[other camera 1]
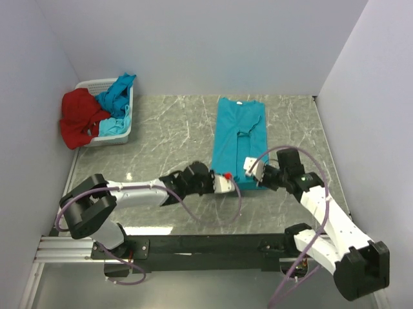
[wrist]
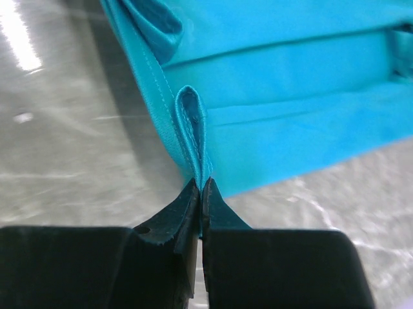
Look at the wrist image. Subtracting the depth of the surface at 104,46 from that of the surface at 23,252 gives -164 mm.
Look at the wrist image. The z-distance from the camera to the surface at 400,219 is 354 mm.
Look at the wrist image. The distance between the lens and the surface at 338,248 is 32 mm.
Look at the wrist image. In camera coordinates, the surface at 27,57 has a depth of 183 mm.
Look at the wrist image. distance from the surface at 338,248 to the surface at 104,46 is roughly 214 mm
